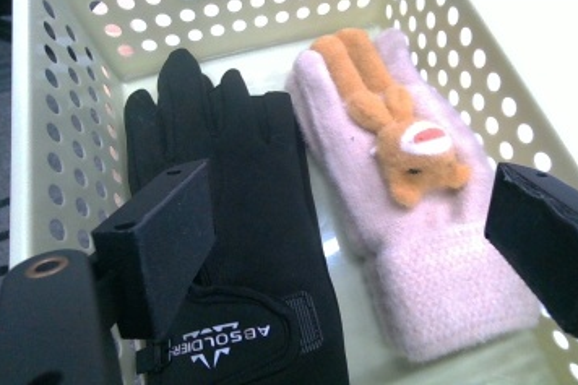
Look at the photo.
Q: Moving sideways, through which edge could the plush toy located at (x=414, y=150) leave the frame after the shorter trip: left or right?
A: right
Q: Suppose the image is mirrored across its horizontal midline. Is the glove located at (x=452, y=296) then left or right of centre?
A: right
